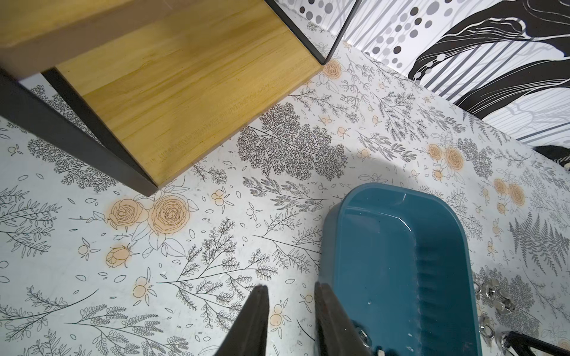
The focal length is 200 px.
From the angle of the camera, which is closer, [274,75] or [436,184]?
[274,75]

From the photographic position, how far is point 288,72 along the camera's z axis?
11.27 inches

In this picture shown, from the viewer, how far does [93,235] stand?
7.62 inches

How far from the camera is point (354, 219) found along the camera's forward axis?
264 mm

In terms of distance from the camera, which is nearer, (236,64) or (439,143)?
(236,64)

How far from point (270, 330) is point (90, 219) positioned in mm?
209

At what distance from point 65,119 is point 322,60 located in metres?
0.297

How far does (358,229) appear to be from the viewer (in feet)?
0.860

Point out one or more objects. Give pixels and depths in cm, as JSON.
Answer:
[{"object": "wooden shelf rack", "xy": [185, 92], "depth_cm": 24.0}, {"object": "storage box", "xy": [385, 246], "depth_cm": 26.6}]

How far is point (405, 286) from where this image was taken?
259 millimetres

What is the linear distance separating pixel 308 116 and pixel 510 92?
1.230 feet

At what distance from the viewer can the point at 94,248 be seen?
0.628ft

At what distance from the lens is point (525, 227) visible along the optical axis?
351 mm

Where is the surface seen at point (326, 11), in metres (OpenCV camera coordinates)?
(0.065, -0.268, 0.341)

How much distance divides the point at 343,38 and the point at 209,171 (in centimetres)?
32.9

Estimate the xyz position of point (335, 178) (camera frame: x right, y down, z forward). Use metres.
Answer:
(0.065, -0.001, 0.276)

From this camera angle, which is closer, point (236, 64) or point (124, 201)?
point (124, 201)

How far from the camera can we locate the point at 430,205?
23.6 cm
